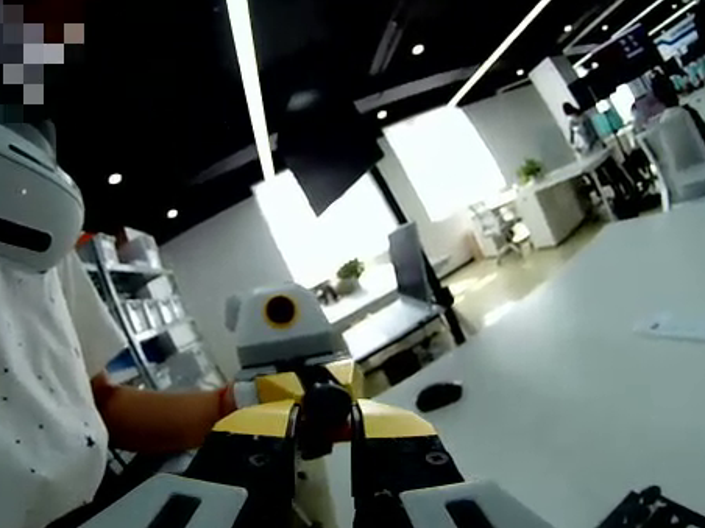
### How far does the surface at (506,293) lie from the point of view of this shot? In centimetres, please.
309.3 cm

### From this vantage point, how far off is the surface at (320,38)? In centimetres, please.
267.7 cm

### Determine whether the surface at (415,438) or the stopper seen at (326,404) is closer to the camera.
the surface at (415,438)

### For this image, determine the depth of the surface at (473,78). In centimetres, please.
418.8 cm

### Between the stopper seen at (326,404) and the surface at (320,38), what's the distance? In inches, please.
134.6 in

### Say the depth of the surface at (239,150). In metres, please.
3.294 m

